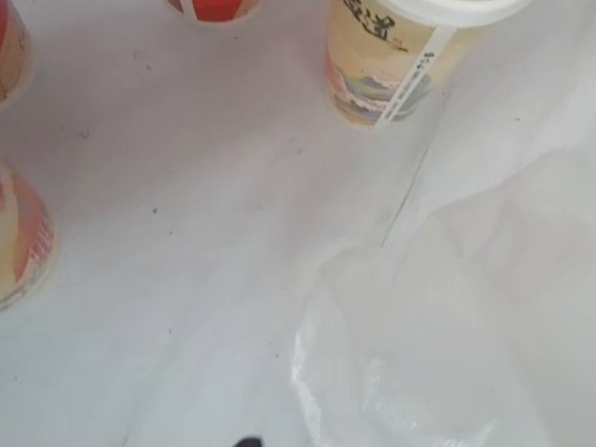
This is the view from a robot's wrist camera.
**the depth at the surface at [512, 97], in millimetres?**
355 mm.

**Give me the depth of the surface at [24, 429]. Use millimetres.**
317 mm.

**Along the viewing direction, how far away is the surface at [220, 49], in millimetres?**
353 mm.

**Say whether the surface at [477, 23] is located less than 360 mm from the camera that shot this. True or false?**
True.

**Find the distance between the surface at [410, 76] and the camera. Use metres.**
0.249 m.

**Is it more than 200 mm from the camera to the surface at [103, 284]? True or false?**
True.

